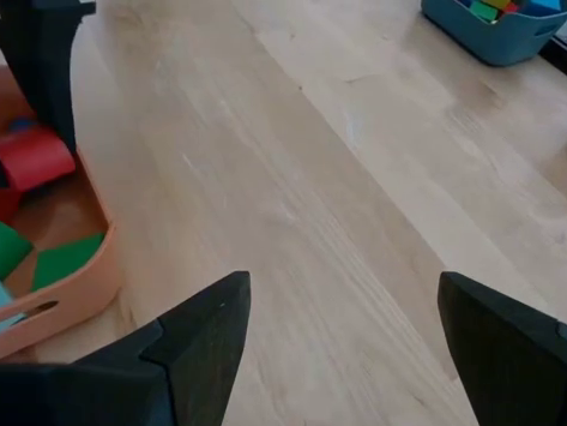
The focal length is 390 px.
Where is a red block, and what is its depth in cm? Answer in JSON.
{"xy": [32, 151], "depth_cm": 19.5}
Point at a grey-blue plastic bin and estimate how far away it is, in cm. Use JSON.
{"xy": [504, 42], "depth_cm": 39.0}
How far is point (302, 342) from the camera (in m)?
0.218
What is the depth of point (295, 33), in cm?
40.0
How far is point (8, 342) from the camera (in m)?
0.175
